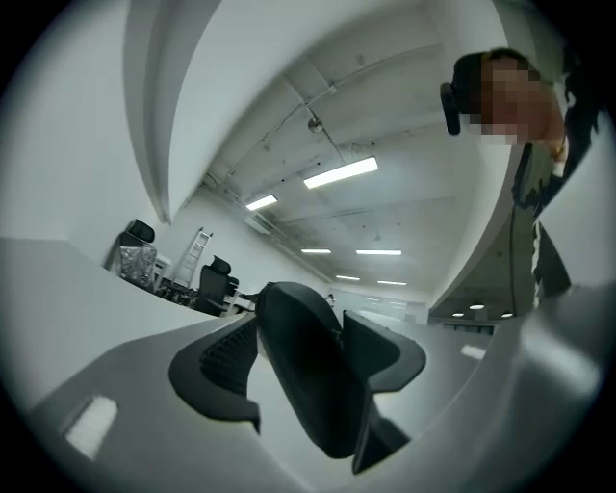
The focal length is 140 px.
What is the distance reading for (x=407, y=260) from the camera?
4092mm

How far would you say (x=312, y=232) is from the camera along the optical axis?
4790 millimetres

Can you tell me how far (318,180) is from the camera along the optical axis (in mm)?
2213

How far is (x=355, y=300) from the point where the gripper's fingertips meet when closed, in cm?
639.2

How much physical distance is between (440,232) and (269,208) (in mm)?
4627

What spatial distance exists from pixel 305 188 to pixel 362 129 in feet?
5.554

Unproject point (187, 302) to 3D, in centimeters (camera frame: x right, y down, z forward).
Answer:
(-278.7, 140.4, 272.5)

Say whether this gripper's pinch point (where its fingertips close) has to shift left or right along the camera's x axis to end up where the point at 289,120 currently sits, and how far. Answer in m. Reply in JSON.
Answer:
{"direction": "left", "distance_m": 0.245}

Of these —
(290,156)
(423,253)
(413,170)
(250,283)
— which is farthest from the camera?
(250,283)

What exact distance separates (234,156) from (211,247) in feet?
9.560

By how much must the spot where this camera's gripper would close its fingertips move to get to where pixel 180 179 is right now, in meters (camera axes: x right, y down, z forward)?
(-1.545, -0.842, 1.262)

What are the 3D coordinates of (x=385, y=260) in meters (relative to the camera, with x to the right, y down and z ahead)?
(2.779, 0.591, 4.644)

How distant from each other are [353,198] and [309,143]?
4.581ft

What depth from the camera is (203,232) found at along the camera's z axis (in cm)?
388.6

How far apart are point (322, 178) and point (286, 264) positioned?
14.927ft

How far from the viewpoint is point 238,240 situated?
4747 mm

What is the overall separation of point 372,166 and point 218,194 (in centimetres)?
437.2

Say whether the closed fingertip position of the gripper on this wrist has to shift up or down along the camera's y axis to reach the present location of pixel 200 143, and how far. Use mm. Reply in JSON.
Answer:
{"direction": "up", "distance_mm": 1049}

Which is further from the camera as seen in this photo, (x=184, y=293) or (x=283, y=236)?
(x=283, y=236)

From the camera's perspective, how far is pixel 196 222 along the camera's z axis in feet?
12.223

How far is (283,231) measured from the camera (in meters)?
5.395

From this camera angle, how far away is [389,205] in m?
2.626

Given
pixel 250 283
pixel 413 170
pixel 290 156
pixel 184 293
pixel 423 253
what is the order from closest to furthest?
1. pixel 413 170
2. pixel 290 156
3. pixel 184 293
4. pixel 423 253
5. pixel 250 283

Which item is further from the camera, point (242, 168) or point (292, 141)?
point (242, 168)

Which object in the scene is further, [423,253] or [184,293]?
[423,253]

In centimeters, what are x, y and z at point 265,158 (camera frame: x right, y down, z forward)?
(-79.9, -169.6, 259.2)

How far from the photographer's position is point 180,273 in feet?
11.351
